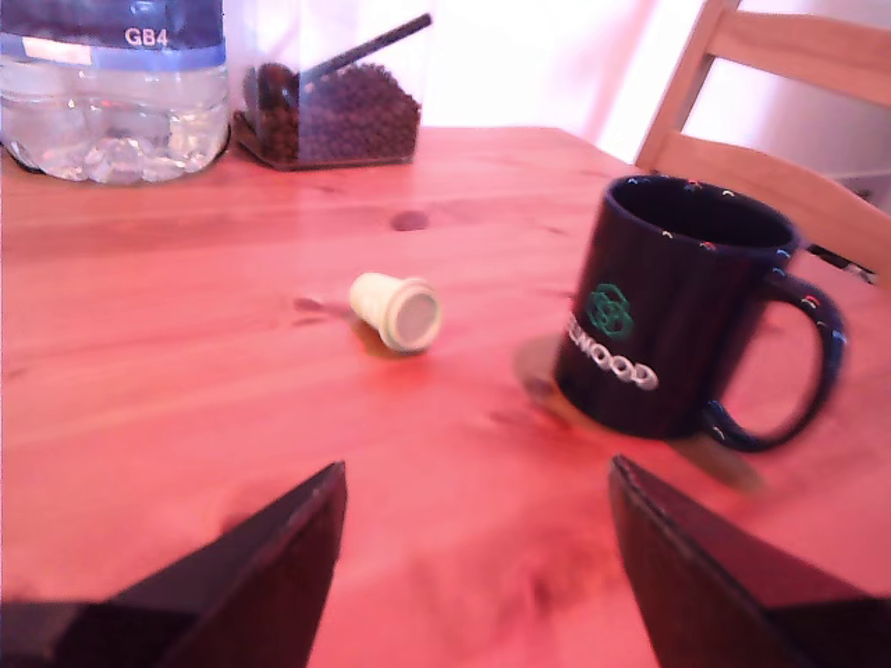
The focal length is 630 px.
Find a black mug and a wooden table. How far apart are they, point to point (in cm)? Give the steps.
Black mug: at (668, 319), depth ≈ 25.5 cm
Wooden table: at (167, 405), depth ≈ 25.7 cm
Gap in the image plane ≈ 20.5 cm
Depth gap = 25.7 - 25.5 = 0.2 cm
Distance = √(gap in the image plane² + depth gap²) = √(20.5² + 0.2²) = 20.5 cm
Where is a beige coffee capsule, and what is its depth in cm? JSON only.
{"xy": [397, 311], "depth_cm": 29.4}
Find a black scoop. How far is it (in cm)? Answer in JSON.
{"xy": [338, 56], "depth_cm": 48.9}
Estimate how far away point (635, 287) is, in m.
0.26
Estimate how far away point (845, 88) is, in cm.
59.2
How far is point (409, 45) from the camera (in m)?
0.52
